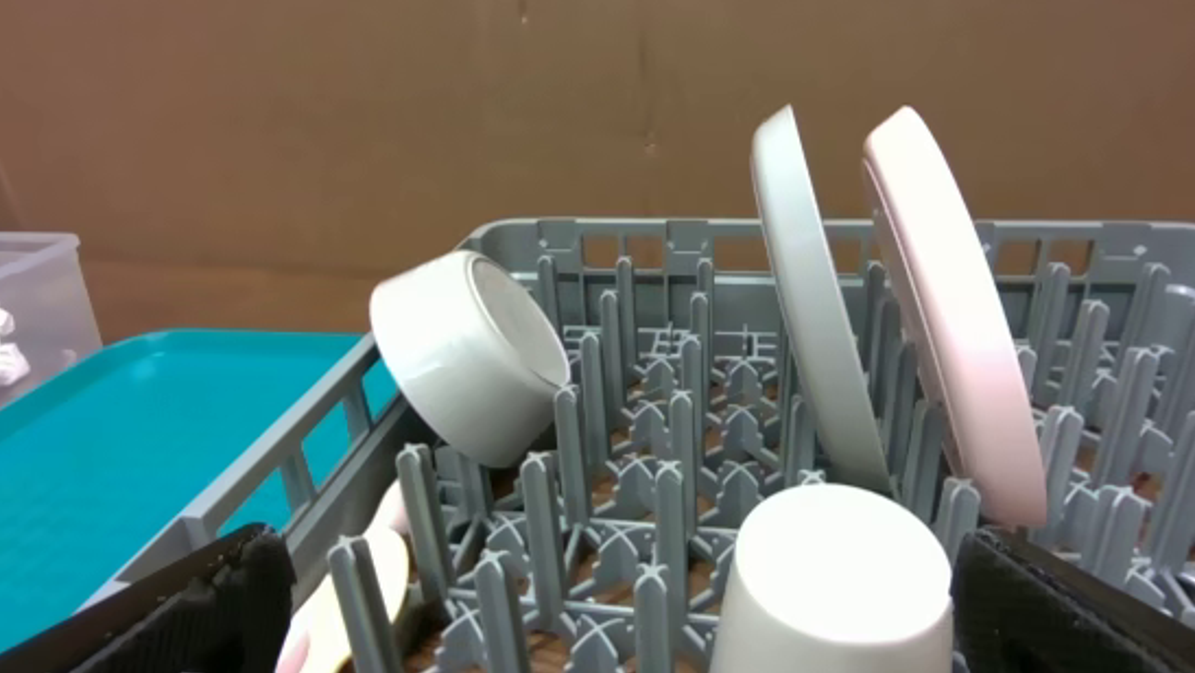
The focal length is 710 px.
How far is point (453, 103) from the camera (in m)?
0.634
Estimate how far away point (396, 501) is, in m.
0.338
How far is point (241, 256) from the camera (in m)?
0.773
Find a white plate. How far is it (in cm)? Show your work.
Pixel: (798, 252)
Edges: (782, 315), (839, 299)
Size in the image = √((839 - 782)² + (315 - 299)²) = 59 px
Real size ≈ 2.1 cm
Distance from the camera = focal length × real size / size in the image = 710 × 2.1 / 59 = 25.3 cm
